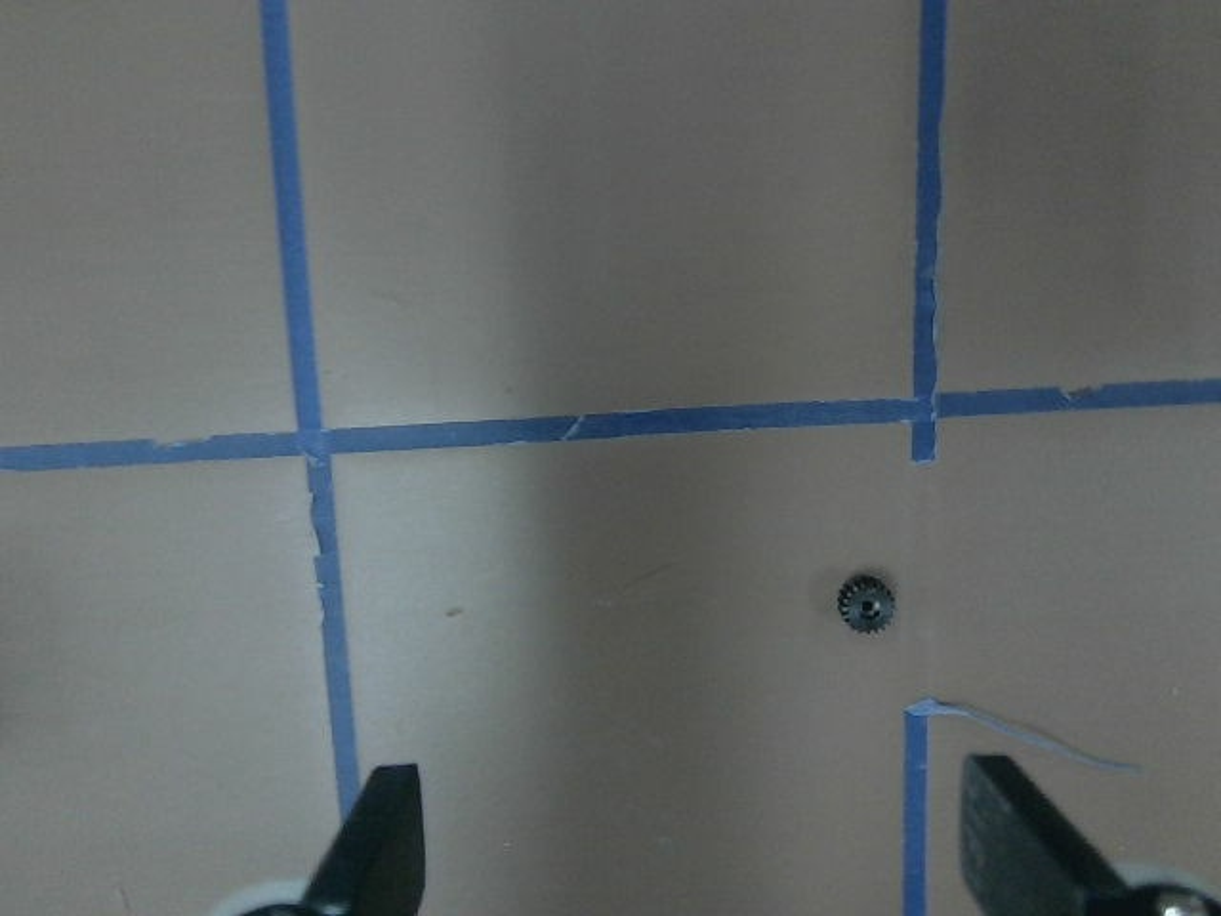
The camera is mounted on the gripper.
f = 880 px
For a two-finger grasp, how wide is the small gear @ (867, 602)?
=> Probably around 22 millimeters.
